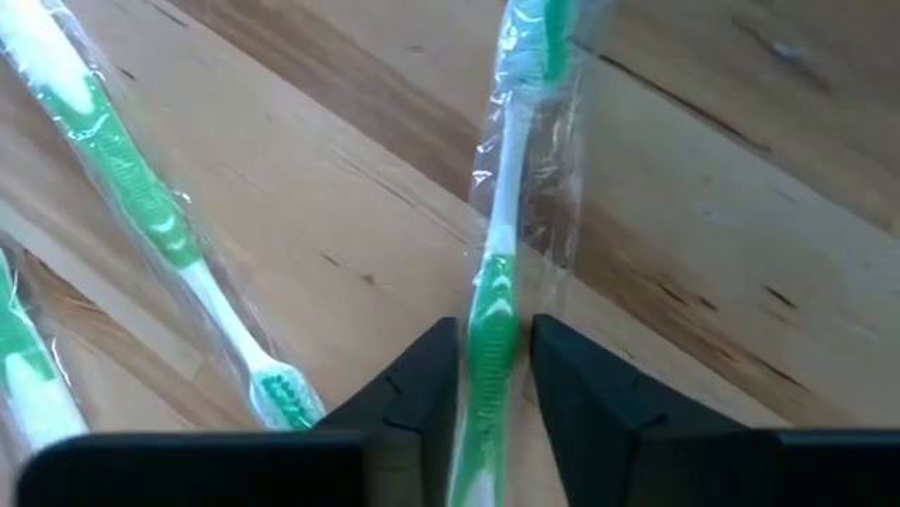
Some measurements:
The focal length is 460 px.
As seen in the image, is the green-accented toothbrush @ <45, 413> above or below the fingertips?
The green-accented toothbrush @ <45, 413> appears below the fingertips in the image.

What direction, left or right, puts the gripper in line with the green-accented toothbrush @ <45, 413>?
From what I can see, left.

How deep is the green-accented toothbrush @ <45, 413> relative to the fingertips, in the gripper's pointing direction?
0.4 inches or so.

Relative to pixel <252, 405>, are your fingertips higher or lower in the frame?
The fingertips are higher in the frame.

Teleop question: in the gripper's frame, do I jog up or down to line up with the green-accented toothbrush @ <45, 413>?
It's down in the gripper's frame.

